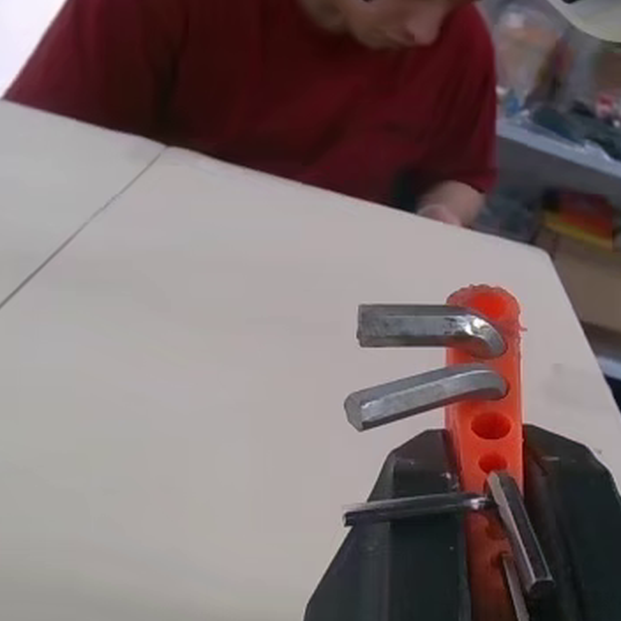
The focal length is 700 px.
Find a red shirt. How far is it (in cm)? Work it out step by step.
Location: (299, 74)
Opposite edges: (51, 28), (494, 117)
Size in pixels = √((494 − 51)² + (117 − 28)²) = 452 px
Physical size ≈ 52.1 cm
Distance = focal length × physical size / size in pixels = 700 × 52.1 / 452 = 80.7 cm
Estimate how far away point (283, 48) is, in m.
0.78
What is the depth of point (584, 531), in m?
0.07
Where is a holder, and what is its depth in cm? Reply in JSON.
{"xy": [486, 431], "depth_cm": 8.2}
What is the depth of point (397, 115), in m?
0.84
